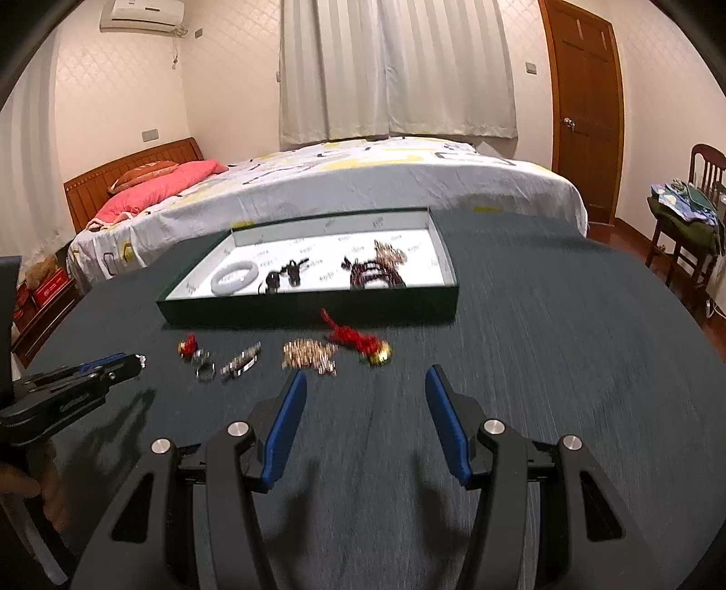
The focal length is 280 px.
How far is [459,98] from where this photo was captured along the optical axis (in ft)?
4.54

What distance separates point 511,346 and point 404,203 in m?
0.44

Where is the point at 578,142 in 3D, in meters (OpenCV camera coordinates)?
(1.660, -1.278, 1.410)

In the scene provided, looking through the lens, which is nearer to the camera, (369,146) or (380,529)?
(380,529)

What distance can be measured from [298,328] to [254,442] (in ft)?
0.59

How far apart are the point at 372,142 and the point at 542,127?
4.364 feet

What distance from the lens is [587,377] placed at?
0.526 ft

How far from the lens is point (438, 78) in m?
1.32

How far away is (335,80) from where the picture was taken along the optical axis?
1.40 meters

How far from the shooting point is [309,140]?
1702 mm

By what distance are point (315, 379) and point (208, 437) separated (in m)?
0.09

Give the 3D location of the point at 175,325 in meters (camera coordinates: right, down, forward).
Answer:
(-0.228, 0.023, 0.276)

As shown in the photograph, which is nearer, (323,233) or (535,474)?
(535,474)

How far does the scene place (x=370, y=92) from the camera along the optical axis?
56.96 inches

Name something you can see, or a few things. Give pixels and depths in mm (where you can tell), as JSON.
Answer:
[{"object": "wooden door", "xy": [583, 91]}, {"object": "gold chain", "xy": [308, 354]}, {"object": "bed", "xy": [363, 177], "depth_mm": 553}]

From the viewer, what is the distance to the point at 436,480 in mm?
129

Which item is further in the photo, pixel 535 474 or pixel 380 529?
pixel 380 529

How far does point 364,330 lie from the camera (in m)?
0.24
